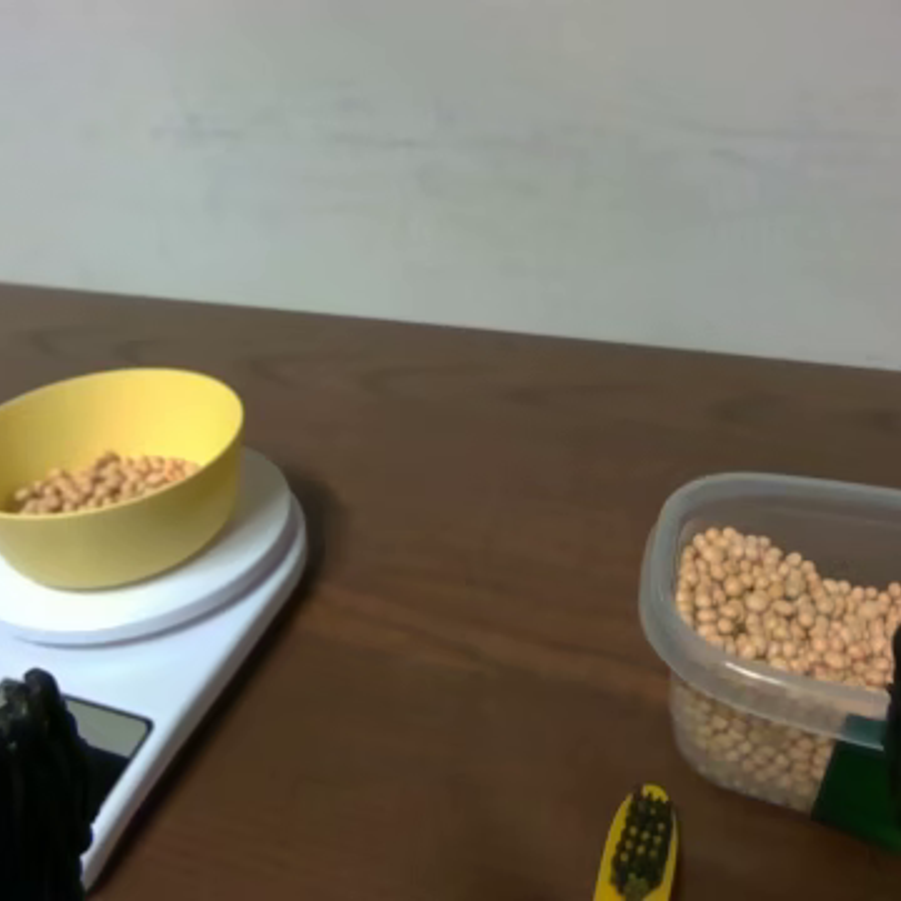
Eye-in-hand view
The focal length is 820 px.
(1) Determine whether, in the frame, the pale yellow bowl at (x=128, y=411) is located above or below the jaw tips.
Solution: Above.
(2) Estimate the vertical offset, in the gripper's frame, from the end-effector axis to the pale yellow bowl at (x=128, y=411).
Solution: 7.5 cm down.
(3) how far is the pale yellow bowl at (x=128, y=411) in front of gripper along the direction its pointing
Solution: 28.6 cm.
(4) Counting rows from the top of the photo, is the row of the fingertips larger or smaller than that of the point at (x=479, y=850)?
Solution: Smaller.
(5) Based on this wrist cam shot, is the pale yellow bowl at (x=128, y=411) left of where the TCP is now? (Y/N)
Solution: Y.
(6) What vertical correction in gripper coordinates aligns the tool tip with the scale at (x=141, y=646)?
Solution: 13.1 cm down.
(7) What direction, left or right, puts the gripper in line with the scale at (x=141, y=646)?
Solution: Left.
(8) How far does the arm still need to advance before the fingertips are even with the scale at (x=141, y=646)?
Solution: 18.2 cm.
